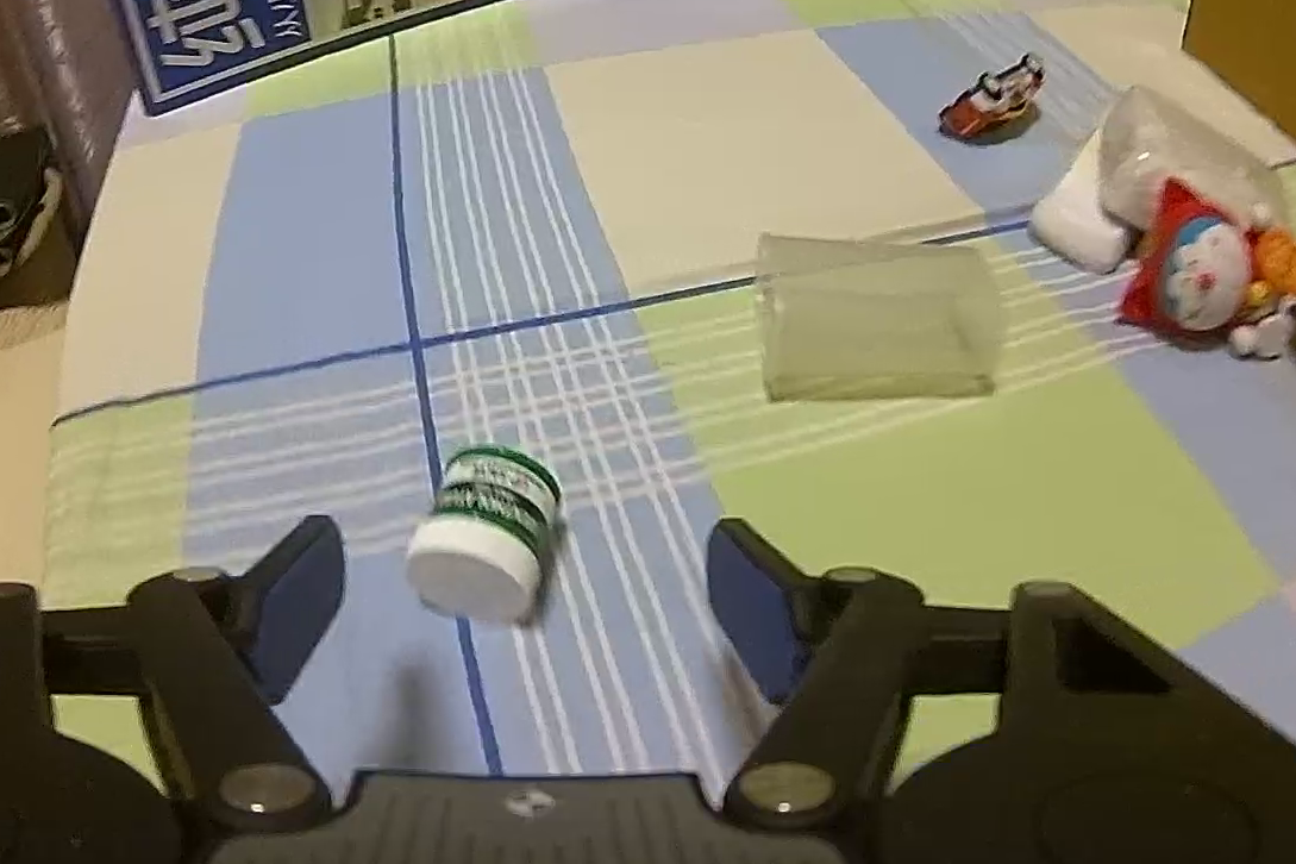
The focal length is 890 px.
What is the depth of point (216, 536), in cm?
23.3
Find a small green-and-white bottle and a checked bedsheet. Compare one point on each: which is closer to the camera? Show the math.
Small green-and-white bottle: pixel (486, 534), depth ≈ 19.3 cm
Checked bedsheet: pixel (787, 62), depth ≈ 40.3 cm
Comparison: 19.3 < 40.3
Answer: small green-and-white bottle
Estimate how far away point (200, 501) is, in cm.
24.2
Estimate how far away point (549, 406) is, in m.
0.260
